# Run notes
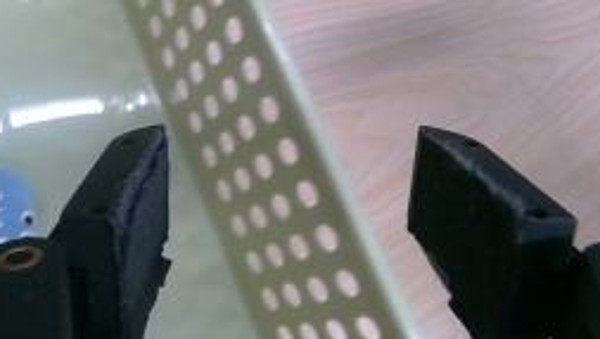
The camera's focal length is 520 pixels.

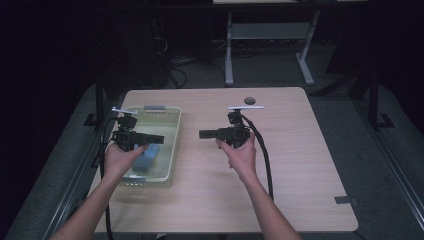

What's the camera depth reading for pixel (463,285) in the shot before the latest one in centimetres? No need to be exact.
9 cm

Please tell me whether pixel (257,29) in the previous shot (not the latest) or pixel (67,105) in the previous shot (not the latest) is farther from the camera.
Pixel (67,105) in the previous shot (not the latest)

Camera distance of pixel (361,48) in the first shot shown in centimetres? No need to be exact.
30 cm

